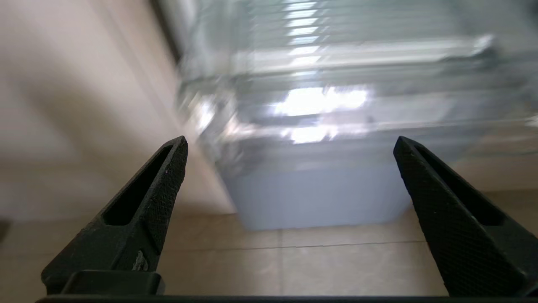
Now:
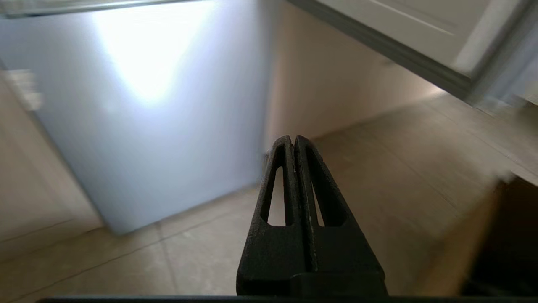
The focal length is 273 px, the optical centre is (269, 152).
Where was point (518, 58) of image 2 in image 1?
out of view
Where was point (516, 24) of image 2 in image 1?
out of view
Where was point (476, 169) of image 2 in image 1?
out of view
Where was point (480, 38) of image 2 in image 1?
out of view
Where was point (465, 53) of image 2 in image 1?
out of view
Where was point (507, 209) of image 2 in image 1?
out of view
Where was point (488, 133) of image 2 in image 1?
out of view
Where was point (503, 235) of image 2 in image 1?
out of view
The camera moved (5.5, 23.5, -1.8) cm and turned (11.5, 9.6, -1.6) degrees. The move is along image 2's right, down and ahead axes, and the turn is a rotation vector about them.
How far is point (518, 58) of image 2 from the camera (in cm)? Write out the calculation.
Match in image 1: out of view, so can't triangulate
Estimated depth ≈ 29.6 cm
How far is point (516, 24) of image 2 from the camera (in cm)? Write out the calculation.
Match in image 1: out of view, so can't triangulate
Estimated depth ≈ 28.3 cm
